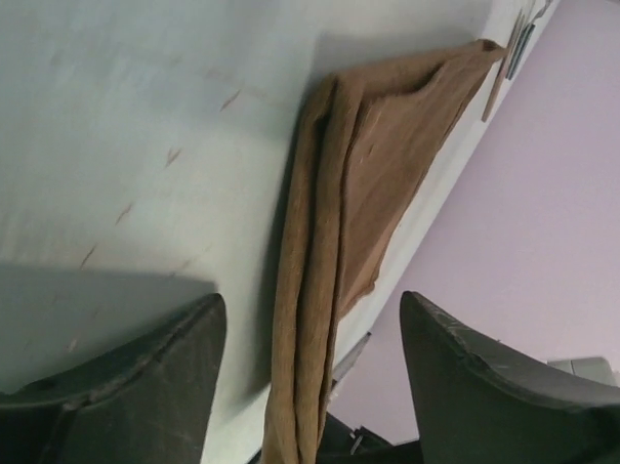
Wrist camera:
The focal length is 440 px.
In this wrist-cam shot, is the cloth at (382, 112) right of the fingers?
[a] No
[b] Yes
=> b
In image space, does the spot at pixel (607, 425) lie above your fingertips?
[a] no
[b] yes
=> a
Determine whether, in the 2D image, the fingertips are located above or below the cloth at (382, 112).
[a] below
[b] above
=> a
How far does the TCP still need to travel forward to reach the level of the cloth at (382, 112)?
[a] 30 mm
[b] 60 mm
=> b
